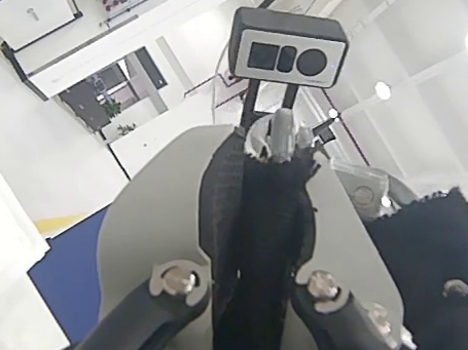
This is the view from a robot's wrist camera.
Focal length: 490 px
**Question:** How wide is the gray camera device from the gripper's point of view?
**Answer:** Close to 38 mm.

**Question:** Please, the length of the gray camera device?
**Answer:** Around 66 mm long.

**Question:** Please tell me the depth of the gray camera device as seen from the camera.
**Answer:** Maybe 275 mm.

